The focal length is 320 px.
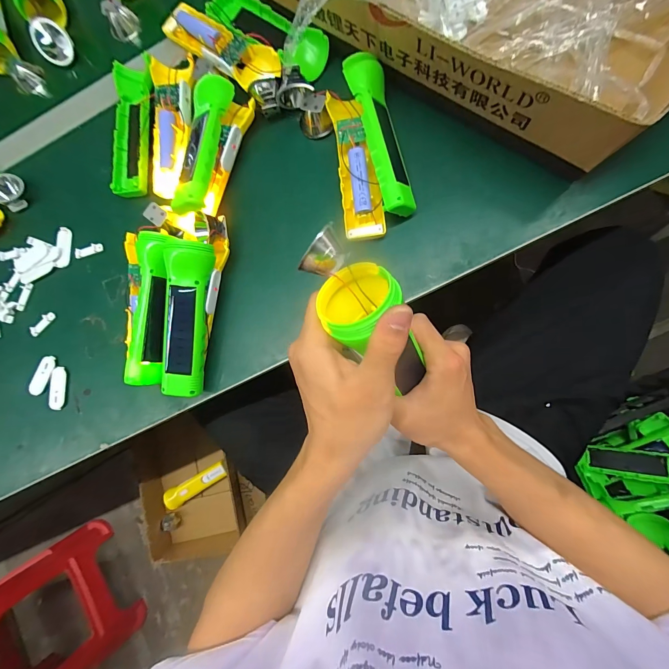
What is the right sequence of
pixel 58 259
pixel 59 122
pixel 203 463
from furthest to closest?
pixel 203 463 → pixel 59 122 → pixel 58 259

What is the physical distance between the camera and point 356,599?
0.203 metres

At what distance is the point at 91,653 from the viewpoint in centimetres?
99.5

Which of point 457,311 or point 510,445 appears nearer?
point 510,445

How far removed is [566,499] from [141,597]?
1514 millimetres

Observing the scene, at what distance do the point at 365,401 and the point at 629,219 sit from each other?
132.9 centimetres

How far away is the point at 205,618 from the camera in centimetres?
27.2

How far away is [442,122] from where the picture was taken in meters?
0.346

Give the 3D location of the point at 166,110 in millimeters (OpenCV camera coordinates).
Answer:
(-191, -255, 363)

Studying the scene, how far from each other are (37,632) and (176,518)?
1.017 metres

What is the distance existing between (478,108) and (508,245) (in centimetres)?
13.5

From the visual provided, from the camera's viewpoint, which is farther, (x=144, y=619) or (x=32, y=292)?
(x=144, y=619)

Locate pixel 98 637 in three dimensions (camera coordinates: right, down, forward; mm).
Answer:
(-775, 997, 1049)

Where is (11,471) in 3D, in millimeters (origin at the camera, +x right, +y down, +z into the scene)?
(-401, 170, 396)

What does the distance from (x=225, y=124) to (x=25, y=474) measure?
48.7 centimetres

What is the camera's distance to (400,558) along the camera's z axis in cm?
23.7

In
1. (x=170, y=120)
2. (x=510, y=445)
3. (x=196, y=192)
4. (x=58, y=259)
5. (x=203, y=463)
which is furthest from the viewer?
(x=203, y=463)

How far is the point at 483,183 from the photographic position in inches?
13.24

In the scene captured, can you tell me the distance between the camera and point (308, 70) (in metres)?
0.367

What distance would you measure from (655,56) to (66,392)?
2.377 ft

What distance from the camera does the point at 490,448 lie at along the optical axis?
0.264m

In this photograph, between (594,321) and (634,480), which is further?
(634,480)

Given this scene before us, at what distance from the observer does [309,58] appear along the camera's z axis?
0.362m
